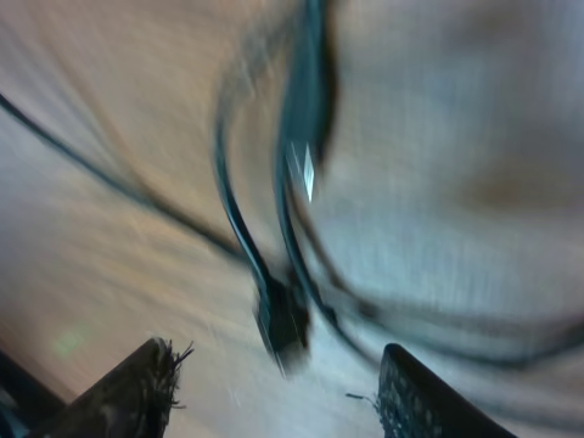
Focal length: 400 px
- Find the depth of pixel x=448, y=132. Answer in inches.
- approx. 4.5 inches
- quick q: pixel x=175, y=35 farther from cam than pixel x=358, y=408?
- no
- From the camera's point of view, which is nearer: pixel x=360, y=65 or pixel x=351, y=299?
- pixel x=360, y=65
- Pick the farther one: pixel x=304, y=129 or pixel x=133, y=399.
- pixel x=304, y=129
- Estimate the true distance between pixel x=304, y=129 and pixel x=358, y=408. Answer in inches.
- approx. 4.6 inches
